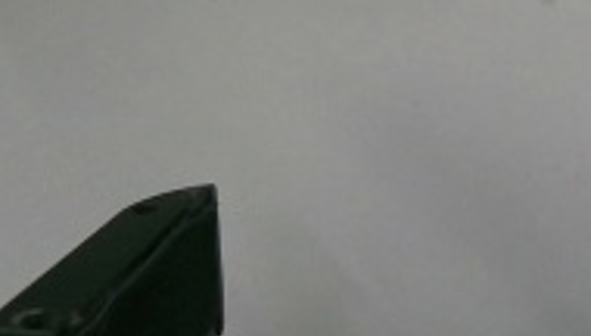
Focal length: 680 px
Between the surface at (41, 150) and the surface at (530, 312), the one closer to the camera is the surface at (530, 312).
From the viewpoint of this photo, the surface at (157, 290) is 0.077 m away.
Between the surface at (51, 297) and the surface at (172, 138), the one closer to the camera is the surface at (51, 297).
Seen from the camera, the surface at (97, 259) lies at a depth of 0.076 m.
